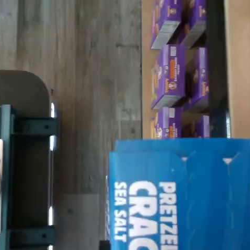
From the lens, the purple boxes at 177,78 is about 83 centimeters away.
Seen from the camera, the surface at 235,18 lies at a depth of 37 centimeters.
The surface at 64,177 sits 103 centimeters from the camera.
